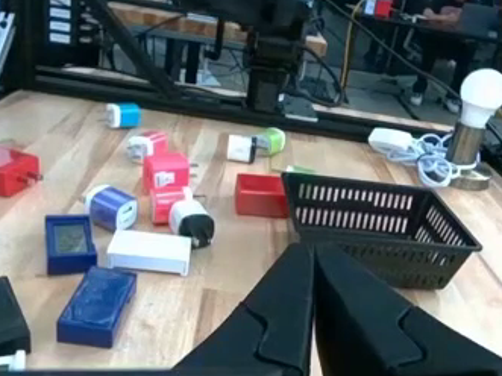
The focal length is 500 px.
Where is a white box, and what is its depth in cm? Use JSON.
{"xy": [144, 250], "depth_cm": 38.1}
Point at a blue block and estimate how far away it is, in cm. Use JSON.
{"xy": [87, 326], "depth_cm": 30.0}
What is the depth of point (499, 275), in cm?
47.1
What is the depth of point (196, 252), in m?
0.420
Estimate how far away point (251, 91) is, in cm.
74.3
